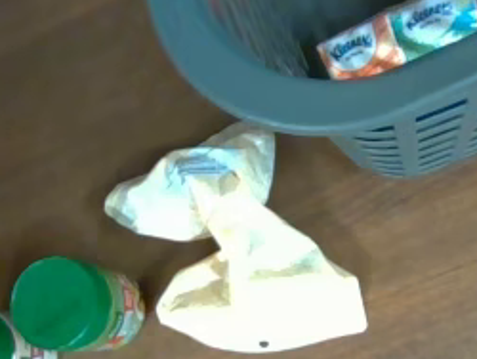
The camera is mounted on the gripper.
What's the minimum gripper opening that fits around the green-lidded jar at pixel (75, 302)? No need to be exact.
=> The width across the green-lidded jar at pixel (75, 302) works out to 0.06 m.
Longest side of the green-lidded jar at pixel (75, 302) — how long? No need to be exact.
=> Taking its longest dimension, the green-lidded jar at pixel (75, 302) measures about 0.10 m.
